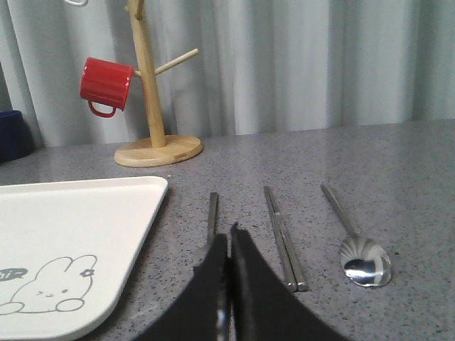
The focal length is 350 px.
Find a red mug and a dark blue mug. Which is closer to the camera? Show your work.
Red mug: at (104, 79), depth ≈ 52.8 cm
Dark blue mug: at (16, 140), depth ≈ 63.8 cm
Compare the depths: 52.8 < 63.8
Answer: red mug
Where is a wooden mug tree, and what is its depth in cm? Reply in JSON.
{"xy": [160, 149], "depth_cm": 58.4}
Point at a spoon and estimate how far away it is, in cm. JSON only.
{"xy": [365, 262], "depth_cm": 27.5}
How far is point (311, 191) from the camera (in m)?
0.41
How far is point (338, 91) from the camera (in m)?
0.66
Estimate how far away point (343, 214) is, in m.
0.35
